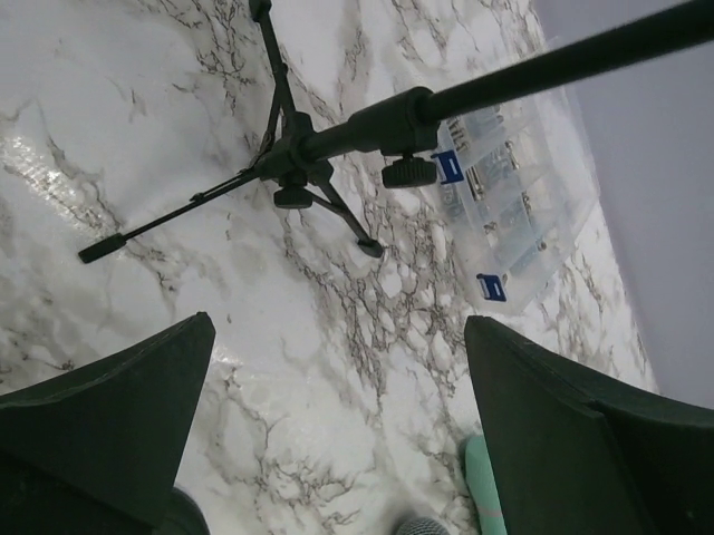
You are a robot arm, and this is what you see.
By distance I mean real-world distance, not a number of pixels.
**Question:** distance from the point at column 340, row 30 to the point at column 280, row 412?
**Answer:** It comes to 11.2 in.

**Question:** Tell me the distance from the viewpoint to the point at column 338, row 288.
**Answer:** Close to 13.1 in.

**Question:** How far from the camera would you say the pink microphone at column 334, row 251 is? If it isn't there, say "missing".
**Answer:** missing

